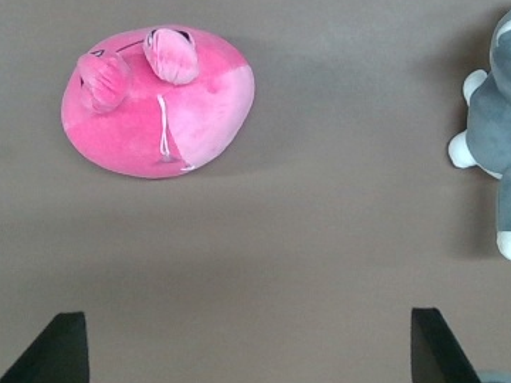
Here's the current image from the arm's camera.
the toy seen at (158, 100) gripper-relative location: 10 centimeters left, then 4 centimeters up, then 31 centimeters forward.
